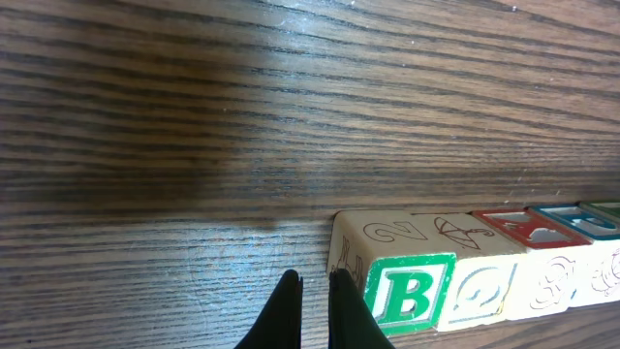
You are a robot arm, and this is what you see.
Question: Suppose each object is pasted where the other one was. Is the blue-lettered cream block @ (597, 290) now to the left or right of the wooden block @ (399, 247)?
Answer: Left.

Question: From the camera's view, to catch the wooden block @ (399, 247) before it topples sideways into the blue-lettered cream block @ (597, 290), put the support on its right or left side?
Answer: Right.

